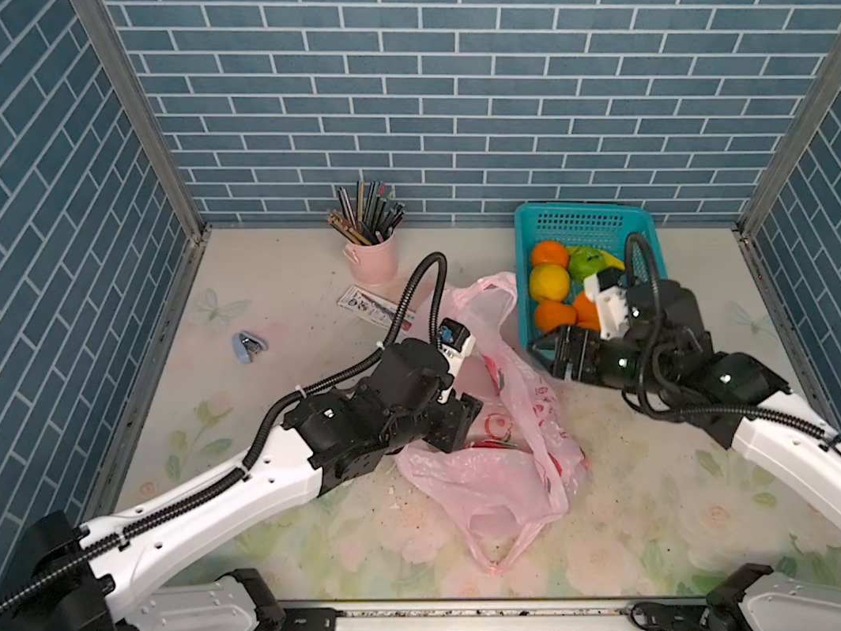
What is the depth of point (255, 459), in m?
0.496
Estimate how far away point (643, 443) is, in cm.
93.0
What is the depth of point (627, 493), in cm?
88.1
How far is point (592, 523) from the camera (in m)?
0.854
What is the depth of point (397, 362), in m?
0.567
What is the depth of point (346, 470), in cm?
53.5
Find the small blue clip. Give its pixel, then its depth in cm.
(246, 345), 101.8 cm
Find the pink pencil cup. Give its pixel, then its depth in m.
(364, 260), 1.064 m
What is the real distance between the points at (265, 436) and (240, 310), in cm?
66.2
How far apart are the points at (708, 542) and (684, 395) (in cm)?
40.5
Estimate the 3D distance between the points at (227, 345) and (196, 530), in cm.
63.0
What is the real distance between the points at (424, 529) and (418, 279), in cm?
44.8
